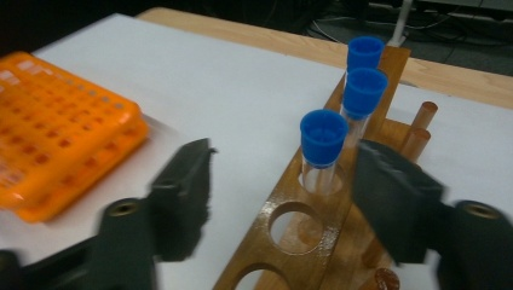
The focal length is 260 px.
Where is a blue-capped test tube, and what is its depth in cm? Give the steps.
Location: (323, 126)
Edges: (301, 146), (338, 156)
Apparent size = √((338 − 301)² + (156 − 146)²) = 38 px
Actual size ≈ 1.3 cm
Distance from the camera = focal length × actual size ÷ apparent size = 260 × 1.3 ÷ 38 = 8.9 cm
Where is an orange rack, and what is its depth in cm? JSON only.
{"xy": [74, 127], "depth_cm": 22.8}
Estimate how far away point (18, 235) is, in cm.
21.8
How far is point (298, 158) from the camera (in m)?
0.135
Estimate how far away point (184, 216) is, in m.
0.070
